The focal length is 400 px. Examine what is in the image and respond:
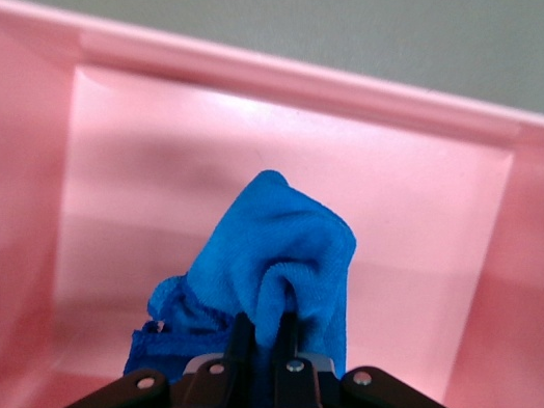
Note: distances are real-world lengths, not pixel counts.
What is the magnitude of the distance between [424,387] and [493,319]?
8.1 cm

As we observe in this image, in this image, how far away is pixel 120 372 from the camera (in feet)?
0.955

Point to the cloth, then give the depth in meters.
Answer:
(269, 275), 0.137 meters

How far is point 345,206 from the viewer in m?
0.270

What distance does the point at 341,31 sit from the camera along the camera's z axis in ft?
0.814

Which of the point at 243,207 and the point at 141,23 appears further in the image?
the point at 141,23

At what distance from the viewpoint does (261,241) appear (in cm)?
15.1

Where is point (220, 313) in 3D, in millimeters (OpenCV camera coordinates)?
(-20, 42, 158)

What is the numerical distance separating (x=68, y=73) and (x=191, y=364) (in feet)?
0.653

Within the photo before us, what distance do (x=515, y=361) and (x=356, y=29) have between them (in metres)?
0.233

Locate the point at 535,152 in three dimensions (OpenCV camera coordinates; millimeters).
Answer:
(170, -33, 248)

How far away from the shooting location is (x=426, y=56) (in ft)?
0.832

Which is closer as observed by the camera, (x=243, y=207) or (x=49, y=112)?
(x=243, y=207)

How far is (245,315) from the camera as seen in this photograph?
154mm

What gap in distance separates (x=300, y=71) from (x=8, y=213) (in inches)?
6.77

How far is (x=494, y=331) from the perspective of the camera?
0.267m

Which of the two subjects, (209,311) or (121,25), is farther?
(121,25)

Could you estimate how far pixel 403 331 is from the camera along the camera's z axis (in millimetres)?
294
